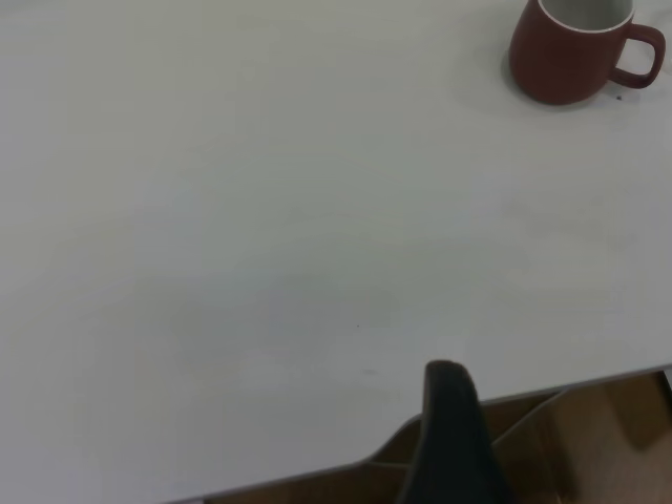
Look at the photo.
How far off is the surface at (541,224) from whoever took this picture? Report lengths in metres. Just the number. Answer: 0.517
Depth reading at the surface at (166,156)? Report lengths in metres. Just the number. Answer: 0.545
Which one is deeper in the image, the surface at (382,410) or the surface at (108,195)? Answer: surface at (108,195)
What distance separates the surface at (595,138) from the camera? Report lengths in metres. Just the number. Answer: 0.554
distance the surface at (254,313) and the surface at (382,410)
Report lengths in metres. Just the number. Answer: 0.119
